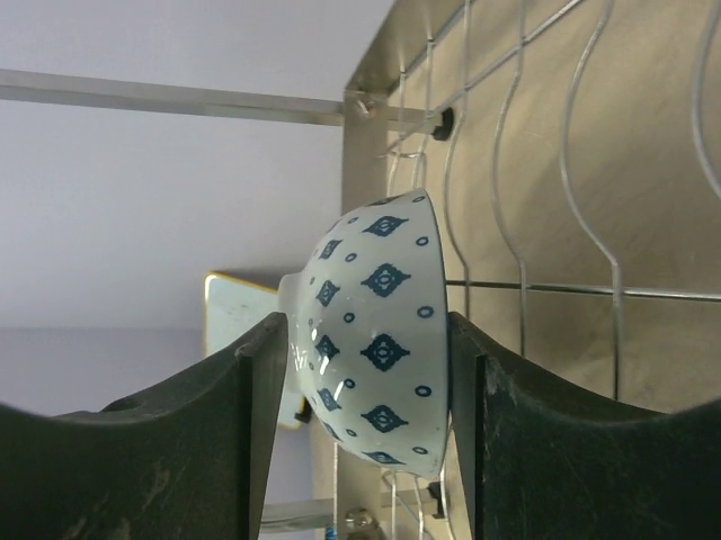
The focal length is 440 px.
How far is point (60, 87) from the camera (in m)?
0.237
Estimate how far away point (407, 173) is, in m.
0.379
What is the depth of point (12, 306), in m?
0.792
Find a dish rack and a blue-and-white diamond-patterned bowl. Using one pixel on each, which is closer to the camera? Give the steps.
Dish rack: pixel (557, 132), depth ≈ 20.1 cm
Blue-and-white diamond-patterned bowl: pixel (366, 304), depth ≈ 12.9 cm
Compare the depths: 12.9 < 20.1
Closer to the camera: blue-and-white diamond-patterned bowl
